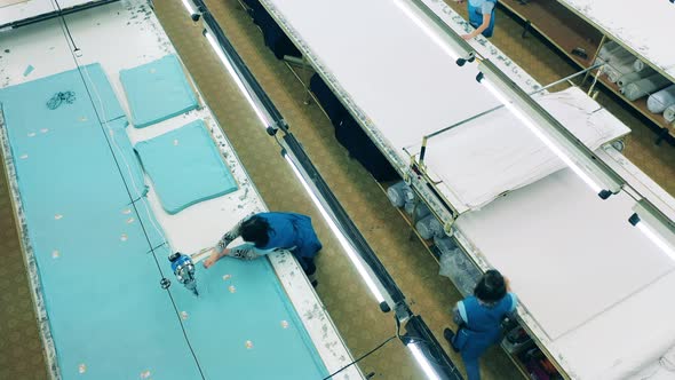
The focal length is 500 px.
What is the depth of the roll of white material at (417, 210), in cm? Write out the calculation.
Edges: (407, 214), (426, 204)
Actual size ≈ 18.4 cm
Apparent size = sqrt((426 - 407)^2 + (214 - 204)^2) = 21 px
Depth = focal length * actual size / apparent size = 500 * 18.4 / 21 = 438.1 cm
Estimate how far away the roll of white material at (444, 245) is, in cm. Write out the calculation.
Edges: (434, 244), (456, 244)
Actual size ≈ 17.9 cm
Apparent size = 456 - 434 = 22 px
Depth = focal length * actual size / apparent size = 500 * 17.9 / 22 = 406.8 cm
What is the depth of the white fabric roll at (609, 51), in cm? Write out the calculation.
Edges: (599, 57), (615, 42)
Actual size ≈ 23.7 cm
Apparent size = sqrt((615 - 599)^2 + (57 - 42)^2) = 22 px
Depth = focal length * actual size / apparent size = 500 * 23.7 / 22 = 538.6 cm
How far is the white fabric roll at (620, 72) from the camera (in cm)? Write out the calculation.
Edges: (603, 70), (633, 70)
Actual size ≈ 30.9 cm
Apparent size = 633 - 603 = 30 px
Depth = focal length * actual size / apparent size = 500 * 30.9 / 30 = 515.0 cm
